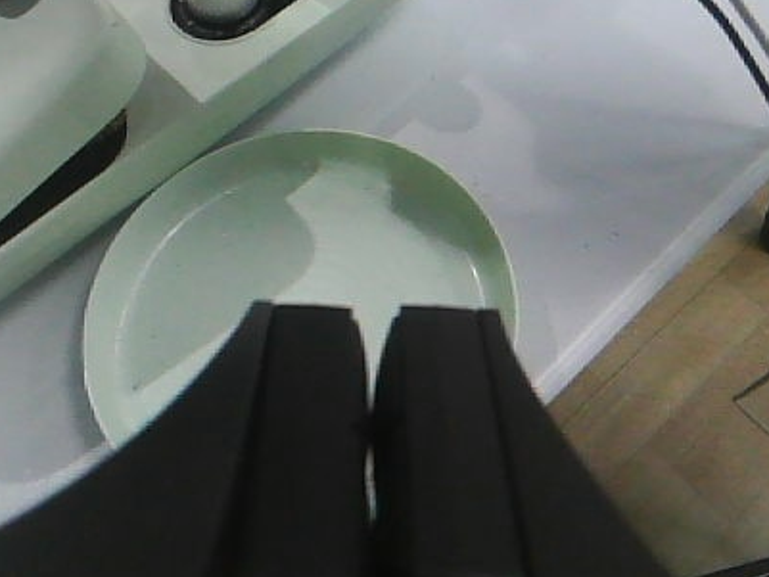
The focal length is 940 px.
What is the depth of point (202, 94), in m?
0.41
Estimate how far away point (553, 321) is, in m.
0.41
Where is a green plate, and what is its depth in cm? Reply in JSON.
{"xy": [323, 217], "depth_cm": 43.8}
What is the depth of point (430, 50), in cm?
50.0
